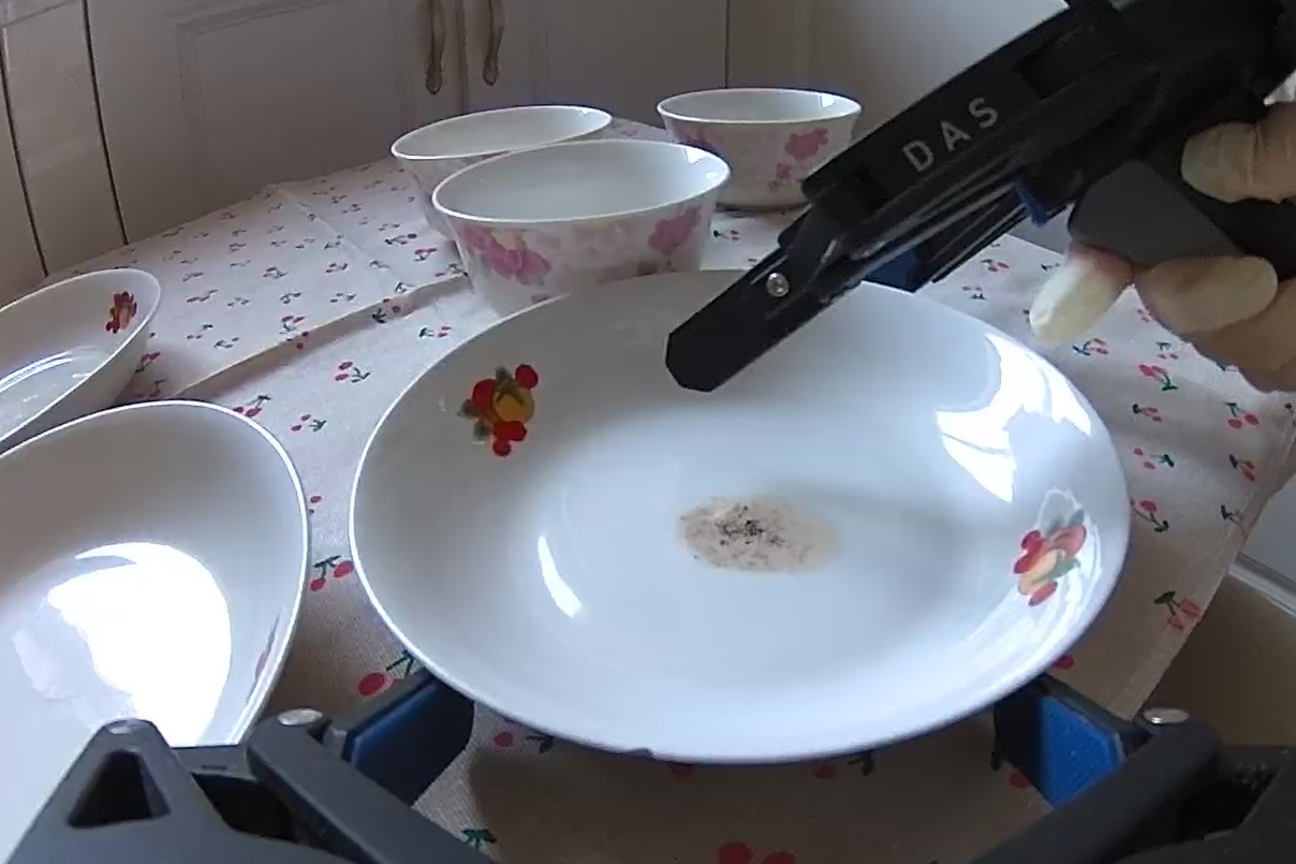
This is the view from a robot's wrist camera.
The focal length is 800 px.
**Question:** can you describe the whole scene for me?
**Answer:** a white plate with fruit decorations and a brownish speckled smudge in the middle sits on a table covered in a cherry-print cloth. there are pink-flowered bowls behind it and more white dishes on the left, with pale cabinet doors in the background. a hand on the right holds a black gripper tool marked "das" over the plate, and black and blue gripper jaws show at the bottom.

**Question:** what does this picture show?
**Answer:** a gripper's view of a dirty white plate on a table with other bowls and dishes, while a hand holds another black gripper over it.

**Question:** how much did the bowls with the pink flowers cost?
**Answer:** i can't tell their price from the photo.

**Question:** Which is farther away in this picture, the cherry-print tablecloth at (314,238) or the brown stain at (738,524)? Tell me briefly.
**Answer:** That would be the cherry-print tablecloth.

